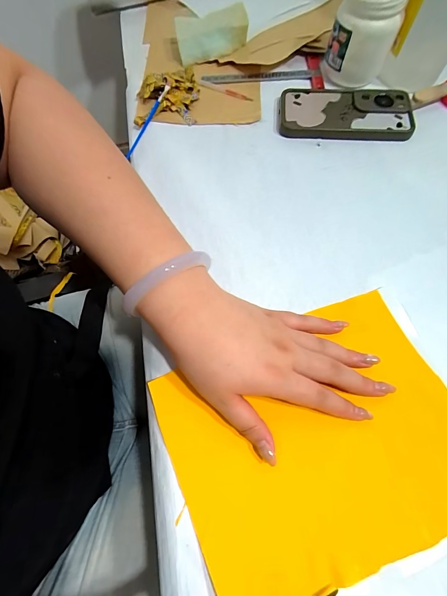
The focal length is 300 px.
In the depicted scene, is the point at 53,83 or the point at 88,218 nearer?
the point at 88,218

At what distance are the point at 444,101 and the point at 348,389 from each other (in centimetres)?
41.0

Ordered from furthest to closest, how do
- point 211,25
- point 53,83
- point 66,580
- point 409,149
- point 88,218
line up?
1. point 211,25
2. point 409,149
3. point 66,580
4. point 53,83
5. point 88,218

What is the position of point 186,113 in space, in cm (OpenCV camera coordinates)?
(-5.2, -25.1, 40.6)

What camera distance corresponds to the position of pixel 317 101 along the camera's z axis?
0.395m

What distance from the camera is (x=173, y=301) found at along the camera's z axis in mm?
222

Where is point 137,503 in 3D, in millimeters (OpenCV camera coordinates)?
(-103, 245, 349)

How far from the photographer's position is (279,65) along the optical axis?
43.0 centimetres

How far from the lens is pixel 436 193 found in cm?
35.1

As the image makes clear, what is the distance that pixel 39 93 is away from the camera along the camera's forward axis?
234 millimetres

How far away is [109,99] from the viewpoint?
0.728 metres

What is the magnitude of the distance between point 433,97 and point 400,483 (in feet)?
1.477

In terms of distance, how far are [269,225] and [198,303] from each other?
0.505 ft

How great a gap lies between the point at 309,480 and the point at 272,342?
11.8 cm

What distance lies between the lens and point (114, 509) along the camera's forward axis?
1.119ft

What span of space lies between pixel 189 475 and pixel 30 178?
0.270 m

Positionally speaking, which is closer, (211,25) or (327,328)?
(327,328)

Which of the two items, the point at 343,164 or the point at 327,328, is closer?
the point at 327,328

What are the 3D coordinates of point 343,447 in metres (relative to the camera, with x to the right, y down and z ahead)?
(0.100, 0.126, 0.252)

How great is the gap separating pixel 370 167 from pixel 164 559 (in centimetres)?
43.6

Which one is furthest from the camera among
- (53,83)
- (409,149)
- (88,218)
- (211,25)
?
(211,25)

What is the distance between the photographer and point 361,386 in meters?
0.256

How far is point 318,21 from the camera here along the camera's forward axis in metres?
0.485
